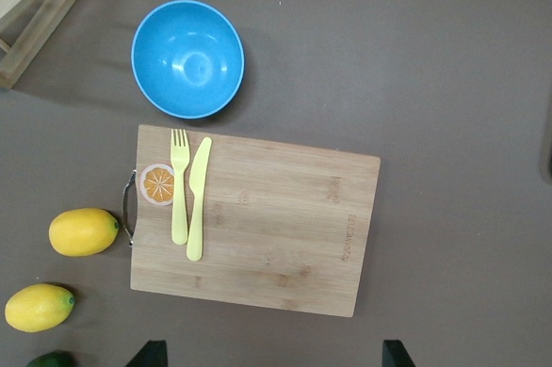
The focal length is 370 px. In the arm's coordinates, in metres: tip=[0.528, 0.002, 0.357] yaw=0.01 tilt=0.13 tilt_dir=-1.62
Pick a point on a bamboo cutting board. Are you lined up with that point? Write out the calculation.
Bamboo cutting board: pixel (288, 208)
Going straight down, the gripper lands at: (293, 200)
Offset right in the image ≈ -0.006 m
Offset up in the image ≈ -0.012 m
Image right, in the arm's axes = (cos(yaw), sin(yaw)) = (cos(0.01), sin(0.01)) = (1.000, 0.010)
Image up, in the arm's axes = (-sin(yaw), cos(yaw)) = (-0.010, 1.000)
Move = offset right × image right + offset up × image up = -0.006 × (1.000, 0.010) + (-0.012) × (-0.010, 1.000) = (-0.006, -0.012) m
New position = tip + move = (0.528, 0.002) + (-0.006, -0.012) = (0.522, -0.010) m
Distance to move = √((-0.006)² + (-0.012)²) = 0.013 m
Lined up (within 0.02 m)? 0.013 < 0.02, so yes
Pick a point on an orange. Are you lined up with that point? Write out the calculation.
Orange: pixel (156, 177)
Going straight down, the gripper lands at: (293, 200)
Offset right in the image ≈ -0.185 m
Offset up in the image ≈ 0.036 m
Image right, in the arm's axes = (cos(yaw), sin(yaw)) = (cos(0.01), sin(0.01)) = (1.000, 0.010)
Image up, in the arm's axes = (-sin(yaw), cos(yaw)) = (-0.010, 1.000)
Move = offset right × image right + offset up × image up = -0.185 × (1.000, 0.010) + 0.036 × (-0.010, 1.000) = (-0.185, 0.034) m
New position = tip + move = (0.528, 0.002) + (-0.185, 0.034) = (0.343, 0.036) m
Distance to move = √((-0.185)² + 0.034²) = 0.188 m
Lined up (within 0.02 m)? 0.188 ≥ 0.02, so no
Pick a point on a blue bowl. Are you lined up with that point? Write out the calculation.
Blue bowl: pixel (187, 50)
Going straight down, the gripper lands at: (293, 200)
Offset right in the image ≈ -0.131 m
Offset up in the image ≈ 0.199 m
Image right, in the arm's axes = (cos(yaw), sin(yaw)) = (cos(0.01), sin(0.01)) = (1.000, 0.010)
Image up, in the arm's axes = (-sin(yaw), cos(yaw)) = (-0.010, 1.000)
Move = offset right × image right + offset up × image up = -0.131 × (1.000, 0.010) + 0.199 × (-0.010, 1.000) = (-0.133, 0.198) m
New position = tip + move = (0.528, 0.002) + (-0.133, 0.198) = (0.395, 0.200) m
Distance to move = √((-0.133)² + 0.198²) = 0.239 m
Lined up (within 0.02 m)? 0.239 ≥ 0.02, so no
